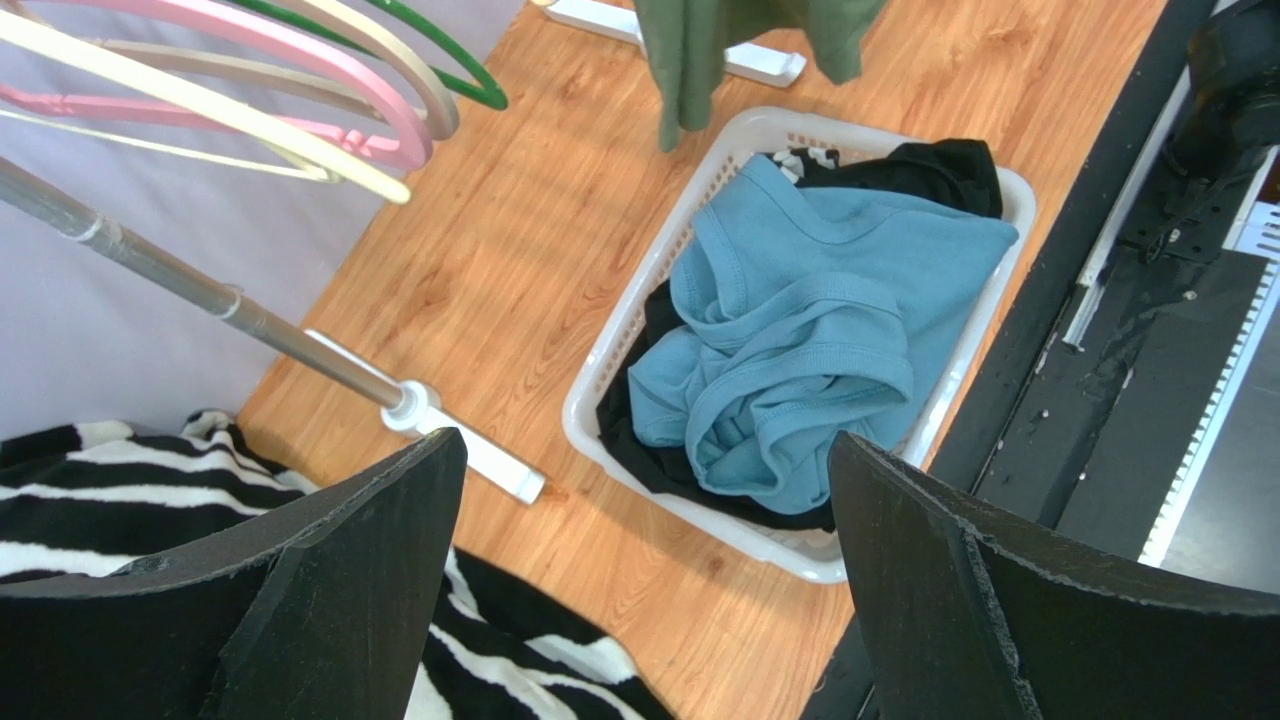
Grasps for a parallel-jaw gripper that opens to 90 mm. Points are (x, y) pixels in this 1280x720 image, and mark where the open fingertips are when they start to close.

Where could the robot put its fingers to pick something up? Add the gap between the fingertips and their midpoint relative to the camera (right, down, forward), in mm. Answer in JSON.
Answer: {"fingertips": [[499, 495], [525, 450]], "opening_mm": 51, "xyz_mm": [-135, 106, 644]}

